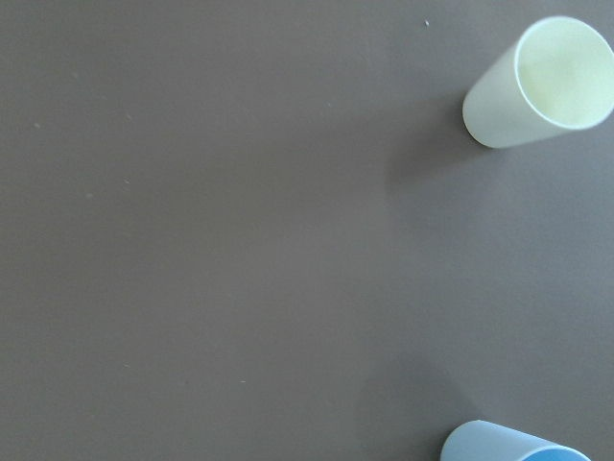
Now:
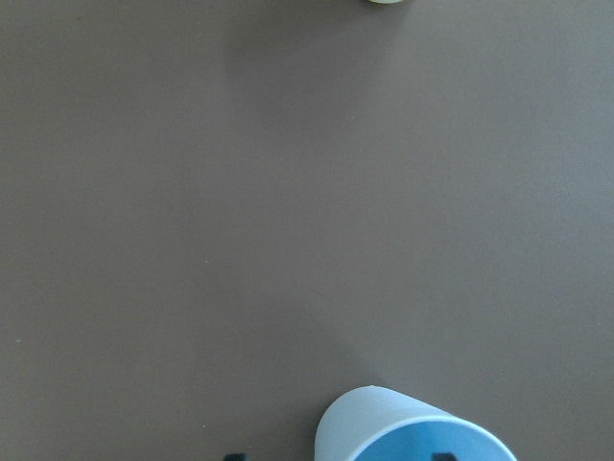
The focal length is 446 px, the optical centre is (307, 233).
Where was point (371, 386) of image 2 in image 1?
[479, 420]
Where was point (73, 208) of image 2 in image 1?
[282, 287]
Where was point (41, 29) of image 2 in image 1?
[262, 156]
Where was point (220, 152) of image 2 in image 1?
[381, 250]
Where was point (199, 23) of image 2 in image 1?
[369, 156]
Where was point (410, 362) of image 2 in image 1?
[502, 405]
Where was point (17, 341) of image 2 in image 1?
[243, 381]
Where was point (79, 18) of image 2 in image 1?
[288, 149]
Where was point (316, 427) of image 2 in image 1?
[439, 449]
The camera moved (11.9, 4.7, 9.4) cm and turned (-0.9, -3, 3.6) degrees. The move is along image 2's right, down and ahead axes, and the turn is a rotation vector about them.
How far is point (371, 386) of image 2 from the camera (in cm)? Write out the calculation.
Match in image 1: (479, 420)
Lens distortion: small
Without the rotation = (479, 420) rotated by (0.9, 3, -3.6) degrees = (517, 404)
Shift in x = 517 − 371 = 146 px
Pixels from centre = 517 − 307 = 210 px
Depth = (focal length × move right − pixels from centre × move ahead) ÷ shift = (446 × 11.9 − 210 × 9.4) ÷ 146 = (5307.4 − 1974) ÷ 146 = 3333.4 ÷ 146 = 22.8 cm
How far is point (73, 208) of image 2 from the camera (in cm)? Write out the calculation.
Match in image 1: (282, 287)
Lens distortion: small
Without the rotation = (282, 287) rotated by (0.9, 3, -3.6) degrees = (309, 281)
Shift in x = 309 − 73 = 236 px
Pixels from centre = 309 − 307 = 2 px
Depth = (focal length × move right − pixels from centre × move ahead) ÷ shift = (446 × 11.9 − 2 × 9.4) ÷ 236 = (5307.4 − 18.8) ÷ 236 = 5288.6 ÷ 236 = 22.4 cm
